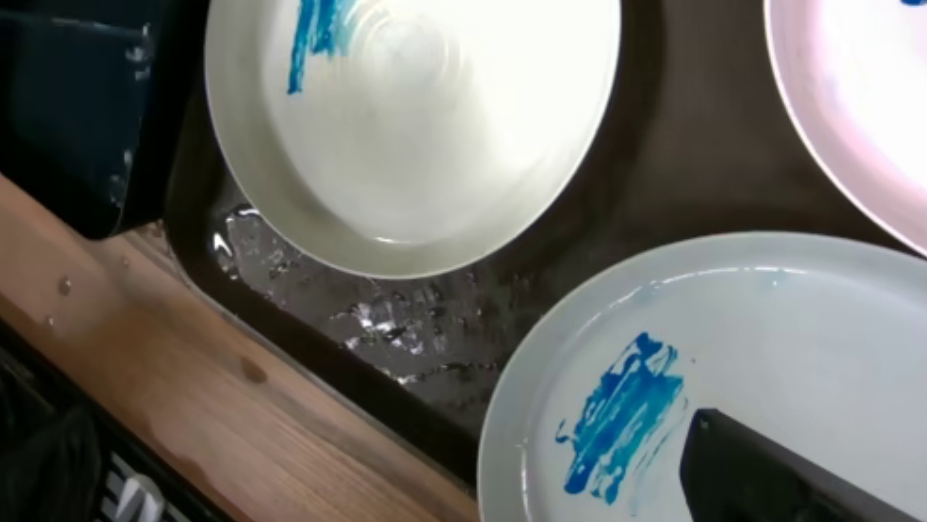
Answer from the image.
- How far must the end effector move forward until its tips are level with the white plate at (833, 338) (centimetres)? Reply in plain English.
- To be level with the white plate at (833, 338), the gripper must still advance 8.9 centimetres.
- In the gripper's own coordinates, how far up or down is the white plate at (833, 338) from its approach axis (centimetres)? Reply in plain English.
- In the tool frame, the vertical correction needed to align with the white plate at (833, 338) is 4.6 centimetres down.
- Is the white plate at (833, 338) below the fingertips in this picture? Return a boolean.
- False.
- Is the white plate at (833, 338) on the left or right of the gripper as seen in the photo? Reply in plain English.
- To bring the tool in line with the white plate at (833, 338), nudge it right.
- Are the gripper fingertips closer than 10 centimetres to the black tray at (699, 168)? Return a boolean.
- False
